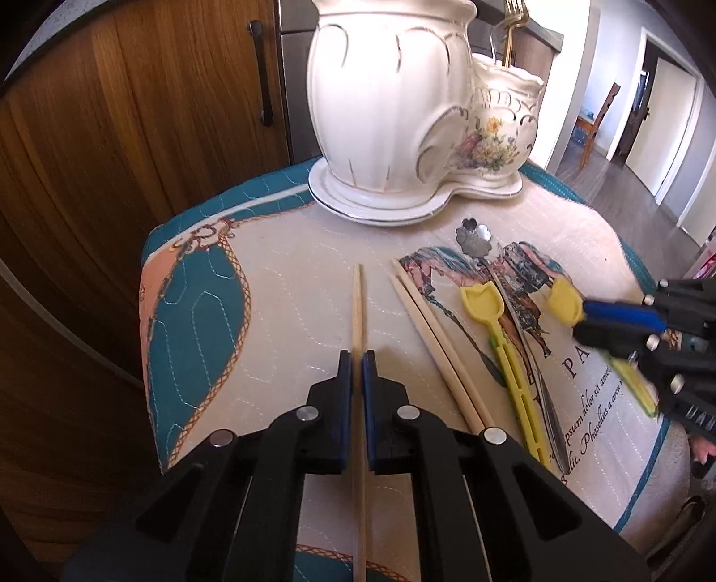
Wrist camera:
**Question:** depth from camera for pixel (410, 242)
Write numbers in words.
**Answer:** seventeen centimetres

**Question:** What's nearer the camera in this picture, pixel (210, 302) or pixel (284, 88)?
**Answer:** pixel (210, 302)

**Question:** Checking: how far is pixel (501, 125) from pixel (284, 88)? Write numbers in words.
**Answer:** twenty-nine centimetres

